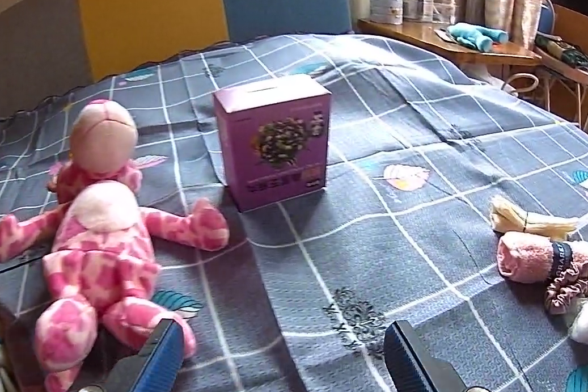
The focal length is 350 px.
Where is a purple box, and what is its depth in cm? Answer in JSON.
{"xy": [274, 122], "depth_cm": 30.6}
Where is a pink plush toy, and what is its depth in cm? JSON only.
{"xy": [101, 269], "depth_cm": 22.4}
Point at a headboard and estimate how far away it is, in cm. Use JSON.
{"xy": [132, 12], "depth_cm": 70.8}
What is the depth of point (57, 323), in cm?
17.1
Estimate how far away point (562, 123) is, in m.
0.523
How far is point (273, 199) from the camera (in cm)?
36.9
